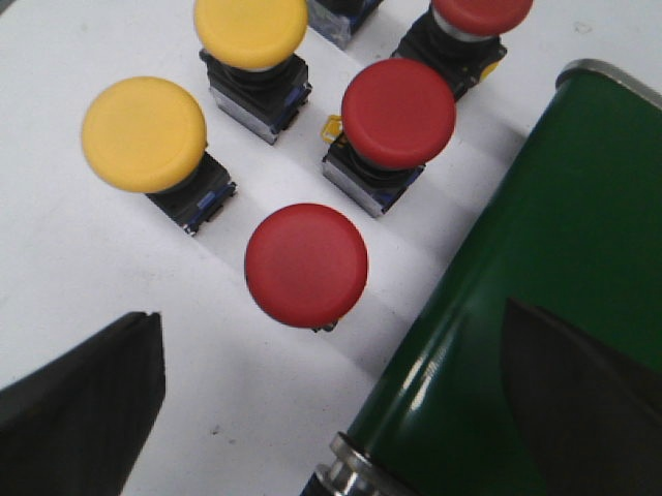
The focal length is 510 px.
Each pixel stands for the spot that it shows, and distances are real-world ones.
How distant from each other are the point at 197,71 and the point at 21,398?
205mm

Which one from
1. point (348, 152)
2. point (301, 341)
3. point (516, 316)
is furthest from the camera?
point (301, 341)

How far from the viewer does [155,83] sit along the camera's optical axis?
16.4cm

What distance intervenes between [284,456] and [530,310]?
0.492 ft

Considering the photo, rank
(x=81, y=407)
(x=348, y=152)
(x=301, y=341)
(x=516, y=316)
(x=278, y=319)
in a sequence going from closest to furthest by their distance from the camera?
1. (x=81, y=407)
2. (x=516, y=316)
3. (x=278, y=319)
4. (x=348, y=152)
5. (x=301, y=341)

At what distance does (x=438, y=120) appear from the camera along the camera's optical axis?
0.166 metres

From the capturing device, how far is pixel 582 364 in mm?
81

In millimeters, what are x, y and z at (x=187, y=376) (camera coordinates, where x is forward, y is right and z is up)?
(217, -61, -64)

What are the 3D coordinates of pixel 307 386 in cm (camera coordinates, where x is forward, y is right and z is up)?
(21.9, -1.0, -7.0)

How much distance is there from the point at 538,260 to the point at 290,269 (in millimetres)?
80

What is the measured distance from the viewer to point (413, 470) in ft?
0.488

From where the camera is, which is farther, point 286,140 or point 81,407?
point 286,140

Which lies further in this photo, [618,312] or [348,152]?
[348,152]

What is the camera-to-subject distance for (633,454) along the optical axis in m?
0.068

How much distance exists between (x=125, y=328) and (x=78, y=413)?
0.067ft

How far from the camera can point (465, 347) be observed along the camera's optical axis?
15.7 cm

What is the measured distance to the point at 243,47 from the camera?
0.551ft

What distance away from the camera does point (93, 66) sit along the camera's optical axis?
9.56 inches

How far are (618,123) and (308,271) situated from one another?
11.9 cm

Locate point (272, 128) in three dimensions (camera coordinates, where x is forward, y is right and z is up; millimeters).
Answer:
(221, -26, 42)

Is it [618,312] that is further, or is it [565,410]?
[618,312]

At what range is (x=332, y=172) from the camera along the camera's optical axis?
22.4 centimetres

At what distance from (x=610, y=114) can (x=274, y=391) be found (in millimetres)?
168
